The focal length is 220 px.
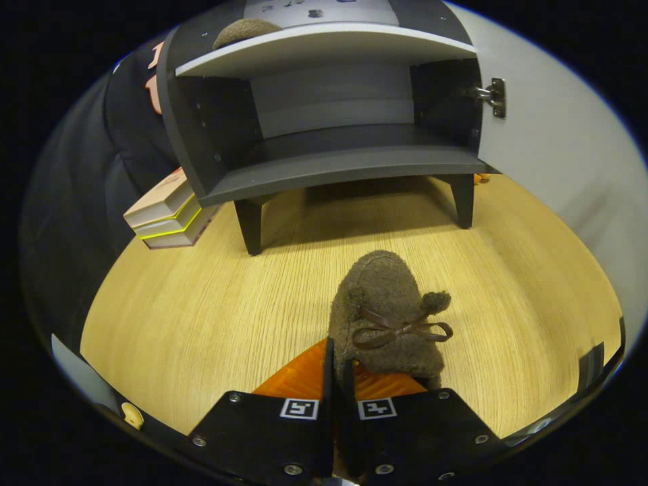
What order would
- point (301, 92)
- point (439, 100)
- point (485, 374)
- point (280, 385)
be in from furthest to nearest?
point (301, 92) > point (439, 100) > point (485, 374) > point (280, 385)

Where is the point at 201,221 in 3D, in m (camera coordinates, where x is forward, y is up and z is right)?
(0.393, 0.052, -0.245)

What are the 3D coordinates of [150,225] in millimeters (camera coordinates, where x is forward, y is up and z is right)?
(341, 44, -349)

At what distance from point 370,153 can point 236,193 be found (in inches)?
6.30

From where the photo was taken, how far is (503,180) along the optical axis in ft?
1.27

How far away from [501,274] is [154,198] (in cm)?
57.2

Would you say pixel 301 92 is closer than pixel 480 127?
No

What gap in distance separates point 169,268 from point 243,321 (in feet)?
0.74

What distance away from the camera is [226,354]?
18.8 cm

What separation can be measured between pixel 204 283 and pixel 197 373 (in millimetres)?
151

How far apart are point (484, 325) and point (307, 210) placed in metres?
0.33

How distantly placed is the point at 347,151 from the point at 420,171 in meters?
0.10

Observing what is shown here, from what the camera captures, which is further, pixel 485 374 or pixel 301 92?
pixel 301 92

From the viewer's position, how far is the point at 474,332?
0.16m

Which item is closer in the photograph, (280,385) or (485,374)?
(280,385)

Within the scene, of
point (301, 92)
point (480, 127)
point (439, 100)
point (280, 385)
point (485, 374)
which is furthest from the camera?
point (301, 92)

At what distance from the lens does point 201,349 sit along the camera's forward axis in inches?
7.69

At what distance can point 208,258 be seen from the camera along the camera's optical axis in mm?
330

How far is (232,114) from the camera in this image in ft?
0.90

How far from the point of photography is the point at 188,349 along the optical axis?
19.5cm

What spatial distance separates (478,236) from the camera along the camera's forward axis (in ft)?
0.85

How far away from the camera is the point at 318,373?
0.315 ft

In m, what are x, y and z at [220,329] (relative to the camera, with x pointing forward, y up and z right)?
(0.217, -0.111, -0.121)
